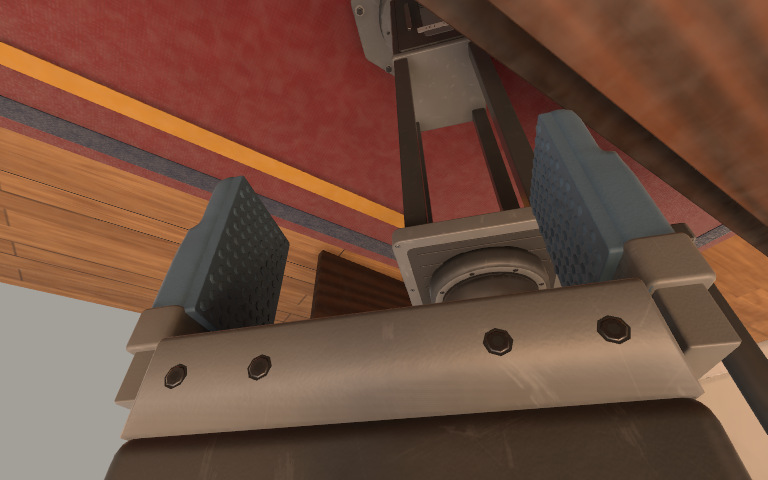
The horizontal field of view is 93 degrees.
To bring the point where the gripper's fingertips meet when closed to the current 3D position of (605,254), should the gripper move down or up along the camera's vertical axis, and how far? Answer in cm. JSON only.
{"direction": "down", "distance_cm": 2.1}

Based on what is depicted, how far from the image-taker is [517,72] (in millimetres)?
457

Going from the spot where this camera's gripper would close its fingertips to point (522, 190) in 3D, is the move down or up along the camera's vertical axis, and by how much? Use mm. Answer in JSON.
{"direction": "up", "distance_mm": 38}

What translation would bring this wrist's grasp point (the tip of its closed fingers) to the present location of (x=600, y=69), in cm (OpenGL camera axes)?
(21.8, 15.6, -24.5)

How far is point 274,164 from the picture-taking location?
138.9 centimetres

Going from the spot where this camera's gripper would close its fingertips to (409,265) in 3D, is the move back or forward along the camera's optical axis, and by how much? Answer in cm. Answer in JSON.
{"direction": "forward", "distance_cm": 28.1}

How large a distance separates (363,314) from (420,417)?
0.83 inches

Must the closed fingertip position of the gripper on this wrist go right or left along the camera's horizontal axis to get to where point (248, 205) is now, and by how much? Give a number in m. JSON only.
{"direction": "left", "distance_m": 0.049}

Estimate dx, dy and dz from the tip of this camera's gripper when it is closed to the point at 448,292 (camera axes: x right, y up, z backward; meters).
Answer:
(0.069, -0.077, -0.281)

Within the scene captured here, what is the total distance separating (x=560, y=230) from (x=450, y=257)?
0.297m

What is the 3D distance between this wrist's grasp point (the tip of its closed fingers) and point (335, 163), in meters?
1.315

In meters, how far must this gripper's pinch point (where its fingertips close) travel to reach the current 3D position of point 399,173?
1.337

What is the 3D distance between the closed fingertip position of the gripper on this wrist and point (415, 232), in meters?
0.255

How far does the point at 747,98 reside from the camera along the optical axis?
0.401 meters

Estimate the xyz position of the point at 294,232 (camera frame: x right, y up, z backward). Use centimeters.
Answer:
(-42.4, 3.6, -173.7)

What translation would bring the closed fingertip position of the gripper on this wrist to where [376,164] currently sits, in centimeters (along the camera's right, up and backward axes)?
(-3.2, 27.2, -127.8)

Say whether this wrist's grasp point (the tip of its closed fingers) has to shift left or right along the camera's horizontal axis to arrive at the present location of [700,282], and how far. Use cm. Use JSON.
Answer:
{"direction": "right", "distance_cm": 5.4}

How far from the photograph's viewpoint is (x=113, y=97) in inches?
46.32

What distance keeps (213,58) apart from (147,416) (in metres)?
1.270

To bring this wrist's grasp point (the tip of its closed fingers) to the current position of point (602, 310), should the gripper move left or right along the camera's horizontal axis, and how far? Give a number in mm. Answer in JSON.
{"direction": "right", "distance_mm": 33}
